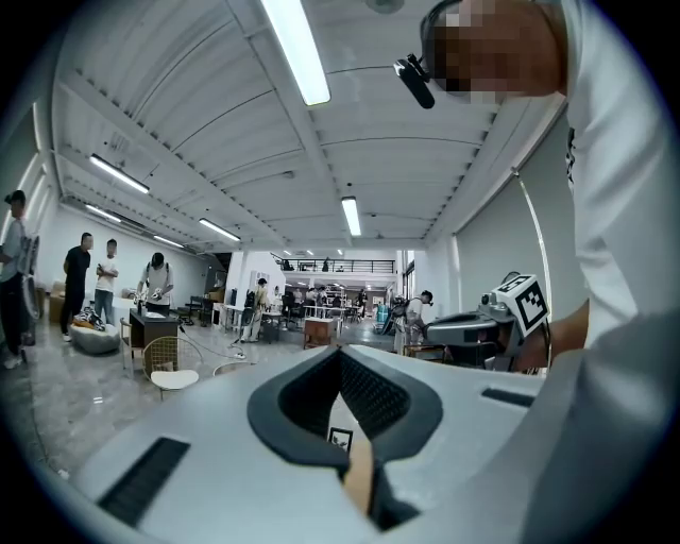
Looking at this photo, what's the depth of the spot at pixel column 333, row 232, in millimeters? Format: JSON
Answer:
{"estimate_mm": 3961}
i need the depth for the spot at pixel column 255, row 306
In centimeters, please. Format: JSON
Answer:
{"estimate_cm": 365.5}
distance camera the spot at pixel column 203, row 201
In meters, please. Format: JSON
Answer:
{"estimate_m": 2.605}
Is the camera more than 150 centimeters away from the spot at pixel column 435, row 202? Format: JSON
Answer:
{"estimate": true}
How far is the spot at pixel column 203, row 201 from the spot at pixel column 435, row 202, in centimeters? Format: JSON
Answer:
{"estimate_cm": 442.6}
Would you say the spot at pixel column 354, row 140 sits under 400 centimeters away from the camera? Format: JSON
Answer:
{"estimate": true}
